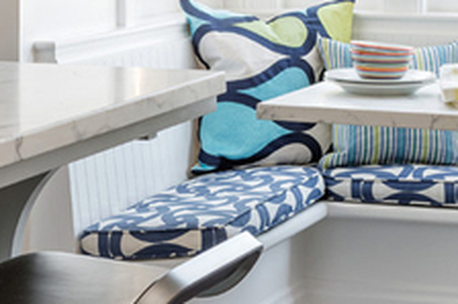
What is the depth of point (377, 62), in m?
3.10
